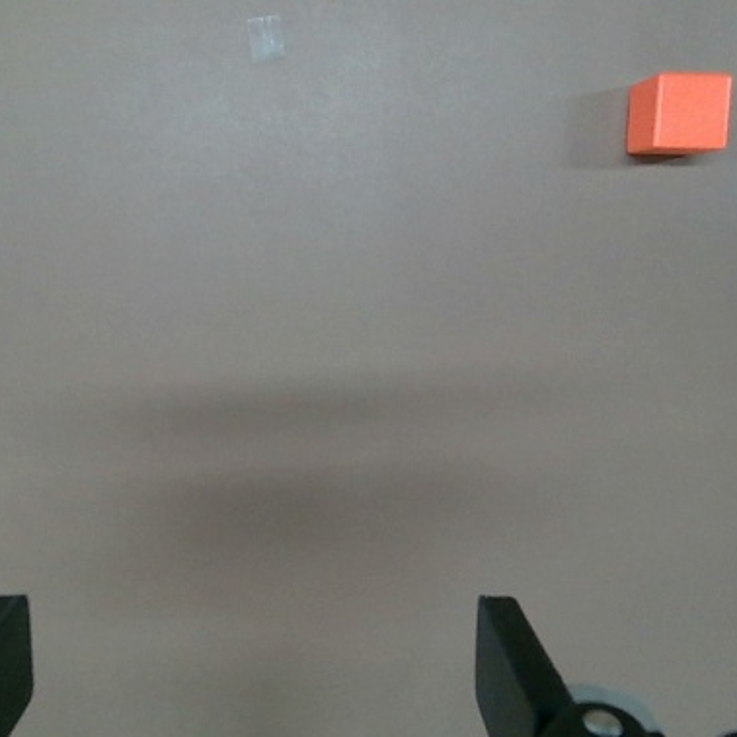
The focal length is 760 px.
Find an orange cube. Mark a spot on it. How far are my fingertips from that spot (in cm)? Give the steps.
Where the fingertips would meet: pixel (256, 612), depth: about 16.4 cm
Orange cube: pixel (679, 114), depth: about 50.6 cm
Ahead = object depth - fingertip depth = 50.6 - 16.4 = 34.2 cm
Right of the fingertips: about 26.3 cm
Down from the fingertips: about -20.6 cm
Total distance = sqrt(ahead^2 + right^2 + down^2) = sqrt(34.2^2 + 26.3^2 + (-20.6)^2) = 47.8 cm
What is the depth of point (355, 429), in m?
0.58
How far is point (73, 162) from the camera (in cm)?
55.9
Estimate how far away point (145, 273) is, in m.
0.57
